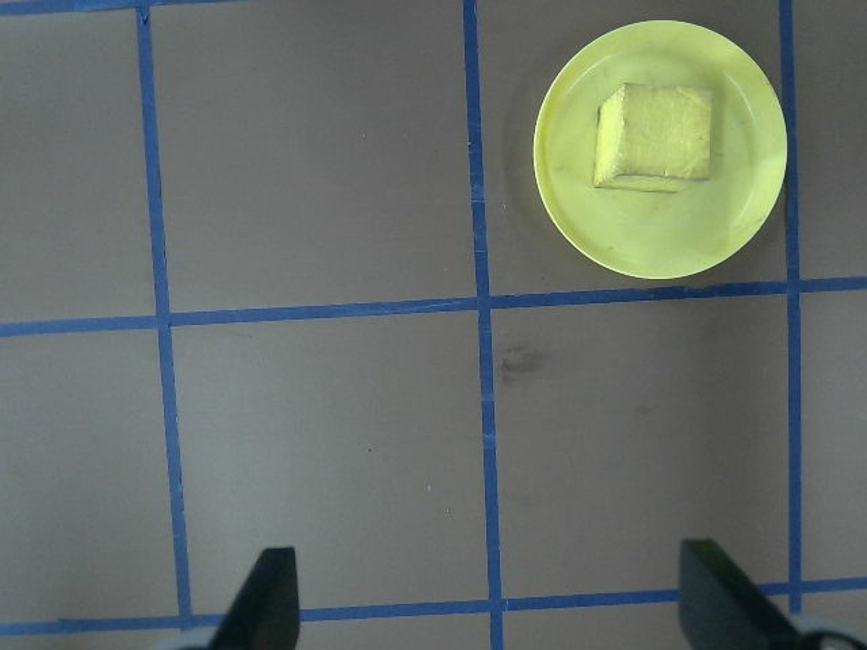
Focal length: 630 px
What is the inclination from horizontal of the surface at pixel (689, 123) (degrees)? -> About 2 deg
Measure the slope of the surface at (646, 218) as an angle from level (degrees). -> About 2 deg
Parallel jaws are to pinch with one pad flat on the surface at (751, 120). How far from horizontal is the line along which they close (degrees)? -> About 61 deg
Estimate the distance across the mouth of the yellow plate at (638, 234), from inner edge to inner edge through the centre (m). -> About 0.174 m
